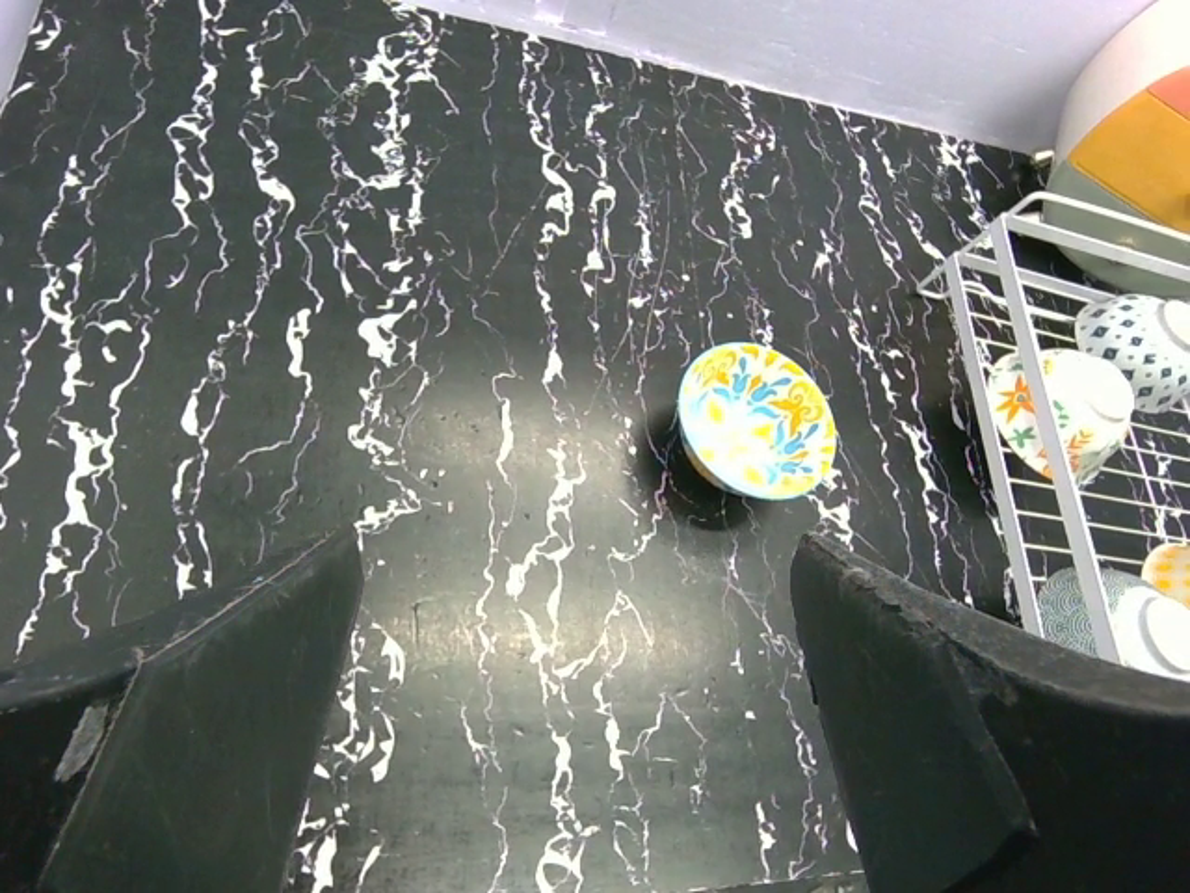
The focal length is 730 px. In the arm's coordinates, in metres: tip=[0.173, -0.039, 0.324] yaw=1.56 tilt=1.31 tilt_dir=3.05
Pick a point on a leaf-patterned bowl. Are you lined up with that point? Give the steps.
Leaf-patterned bowl: pixel (753, 417)
Going straight down, the gripper lands at: (414, 693)
Error right in the image ≈ 0.232 m
Error up in the image ≈ 0.210 m
Image right, in the arm's axes = (cos(yaw), sin(yaw)) = (cos(1.56), sin(1.56)) = (0.011, 1.000)
Image up, in the arm's axes = (-sin(yaw), cos(yaw)) = (-1.000, 0.011)
Move = error right × image right + error up × image up = 0.232 × (0.011, 1.000) + 0.210 × (-1.000, 0.011) = (-0.207, 0.234) m
Goal = tip + move = (0.173, -0.039) + (-0.207, 0.234) = (-0.034, 0.195) m
Distance to move = √((-0.207)² + 0.234²) = 0.312 m
Lined up (within 0.02 m)? 0.312 ≥ 0.02, so no
